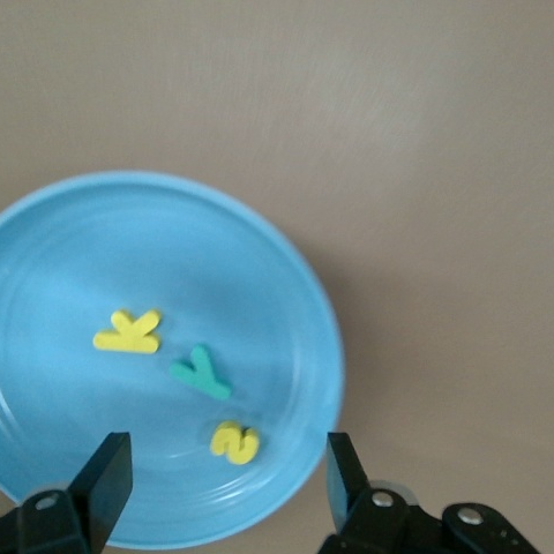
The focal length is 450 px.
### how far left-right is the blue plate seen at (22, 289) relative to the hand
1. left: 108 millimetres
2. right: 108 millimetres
1.

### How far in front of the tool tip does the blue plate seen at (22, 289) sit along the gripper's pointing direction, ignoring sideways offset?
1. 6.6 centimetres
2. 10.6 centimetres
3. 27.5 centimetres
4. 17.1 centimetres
1.

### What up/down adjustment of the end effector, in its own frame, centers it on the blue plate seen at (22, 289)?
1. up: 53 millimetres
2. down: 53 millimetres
1.

